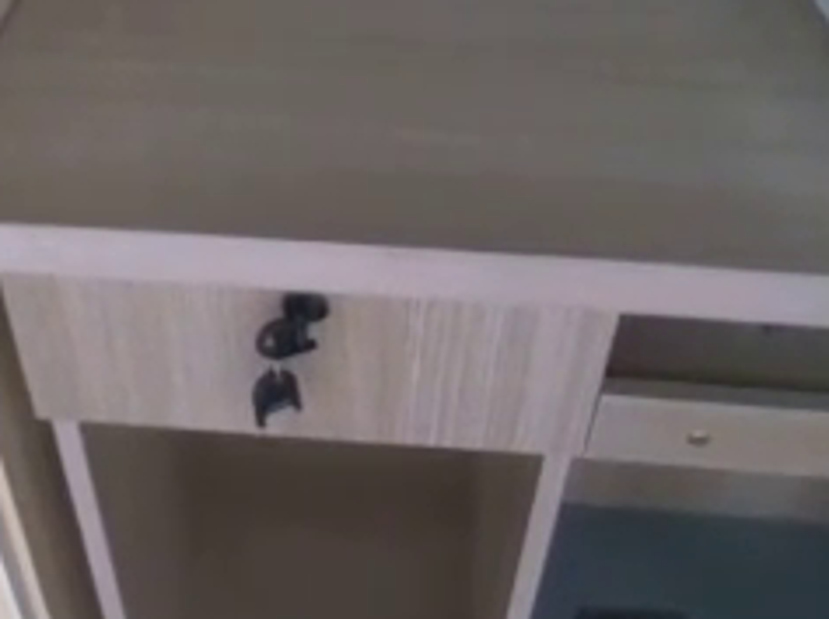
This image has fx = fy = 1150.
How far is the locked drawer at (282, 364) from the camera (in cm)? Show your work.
Actual size ≈ 28.9 cm
Opposite edges: (18, 348), (597, 384)
Size in pixels = √((597 − 18)² + (384 − 348)²) = 580 px
Distance from the camera = focal length × actual size ÷ size in pixels = 1150 × 28.9 ÷ 580 = 57.3 cm
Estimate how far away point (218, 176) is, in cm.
52.4
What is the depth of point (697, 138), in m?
0.548
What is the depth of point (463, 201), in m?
0.516
